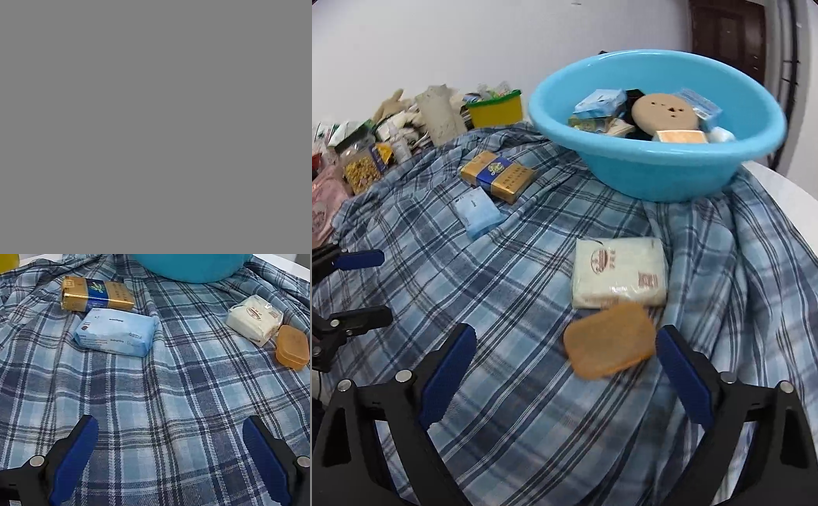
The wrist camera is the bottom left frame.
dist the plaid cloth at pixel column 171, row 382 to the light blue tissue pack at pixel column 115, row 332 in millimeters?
72 mm.

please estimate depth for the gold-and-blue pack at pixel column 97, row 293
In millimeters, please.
221 mm.

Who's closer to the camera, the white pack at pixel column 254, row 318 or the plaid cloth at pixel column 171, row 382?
The plaid cloth.

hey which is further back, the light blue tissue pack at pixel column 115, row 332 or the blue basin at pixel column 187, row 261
The blue basin.

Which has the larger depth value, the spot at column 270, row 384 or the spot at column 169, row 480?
The spot at column 270, row 384.

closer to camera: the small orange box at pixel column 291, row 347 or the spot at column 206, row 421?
The spot at column 206, row 421.

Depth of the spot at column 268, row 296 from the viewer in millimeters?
262 mm.

